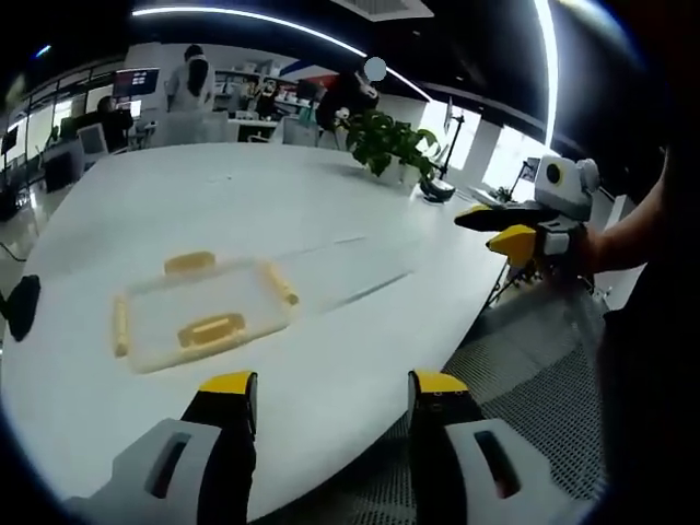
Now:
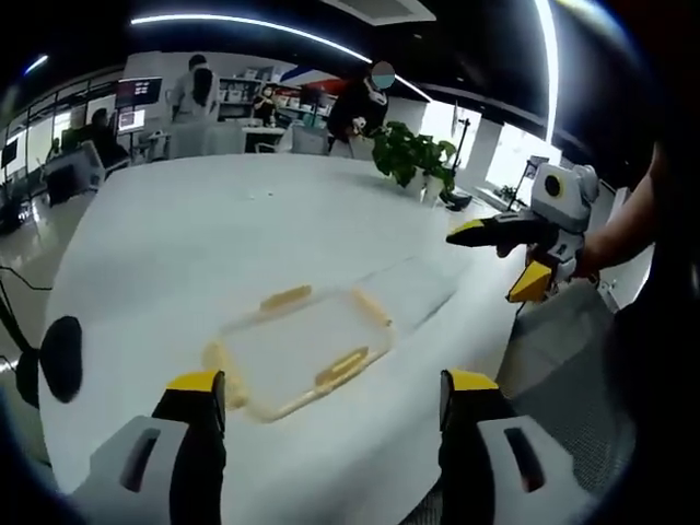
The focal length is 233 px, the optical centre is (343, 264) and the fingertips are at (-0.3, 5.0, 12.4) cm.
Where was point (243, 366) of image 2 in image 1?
[135, 322]
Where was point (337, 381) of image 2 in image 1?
[210, 346]
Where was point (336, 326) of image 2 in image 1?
[234, 296]
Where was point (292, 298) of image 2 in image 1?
[195, 264]
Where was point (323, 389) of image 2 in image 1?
[196, 352]
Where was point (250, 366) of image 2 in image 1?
[142, 322]
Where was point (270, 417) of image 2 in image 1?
[140, 368]
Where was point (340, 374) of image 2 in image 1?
[210, 339]
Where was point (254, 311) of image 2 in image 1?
[160, 274]
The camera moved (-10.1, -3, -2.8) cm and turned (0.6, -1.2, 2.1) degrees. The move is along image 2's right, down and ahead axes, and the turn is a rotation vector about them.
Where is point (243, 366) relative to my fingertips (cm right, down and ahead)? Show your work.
Same point in image 1: (135, 322)
Lens distortion: too large to triangulate
Depth ≈ 18.4 cm
Right of the camera ≈ -9.1 cm
Down from the camera ≈ 9.3 cm
Offset = (right, down, depth) - fingertips = (-9.1, 9.3, 18.4) - (-0.3, 5.0, 12.4) = (-8.8, 4.3, 6.0) cm
Between the fingers? no
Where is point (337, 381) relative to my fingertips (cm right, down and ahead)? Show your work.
Same point in image 1: (210, 346)
Lens distortion: too large to triangulate
Depth ≈ 18.9 cm
Right of the camera ≈ -0.5 cm
Down from the camera ≈ 10.4 cm
Offset = (right, down, depth) - fingertips = (-0.5, 10.4, 18.9) - (-0.3, 5.0, 12.4) = (-0.2, 5.4, 6.5) cm
Between the fingers? no
